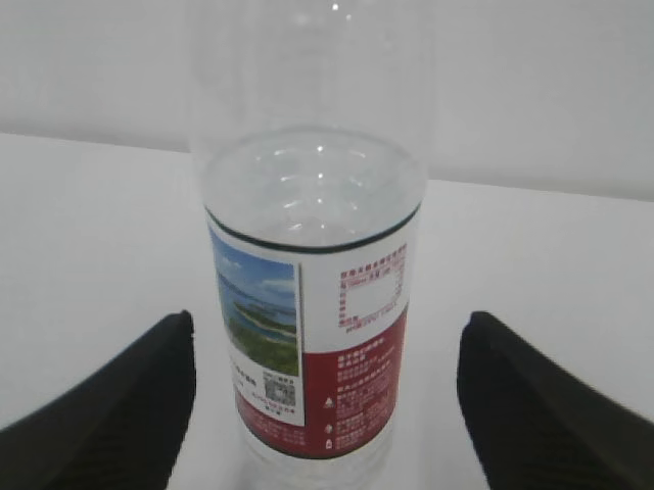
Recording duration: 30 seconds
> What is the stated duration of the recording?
The stated duration of the recording is 30 seconds.
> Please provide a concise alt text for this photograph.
A clear bottle with a red, white and scenic picture label stands on a white surface between two dark, blurred gripper fingers.
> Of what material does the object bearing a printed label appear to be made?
It appears to be made of clear plastic.
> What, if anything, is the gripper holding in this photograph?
The gripper does not appear to be holding anything, as its dark fingers are apart with visible gaps between them and the bottle.
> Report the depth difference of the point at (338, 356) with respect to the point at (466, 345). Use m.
0.033 m
